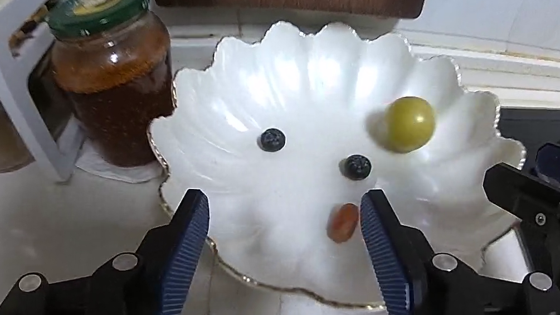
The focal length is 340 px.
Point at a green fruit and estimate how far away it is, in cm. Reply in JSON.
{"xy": [409, 124], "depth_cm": 27.4}
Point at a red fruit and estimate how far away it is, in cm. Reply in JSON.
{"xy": [342, 222], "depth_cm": 23.2}
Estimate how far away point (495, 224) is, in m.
0.19
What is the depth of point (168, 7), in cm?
35.0
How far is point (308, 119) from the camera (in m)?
0.33
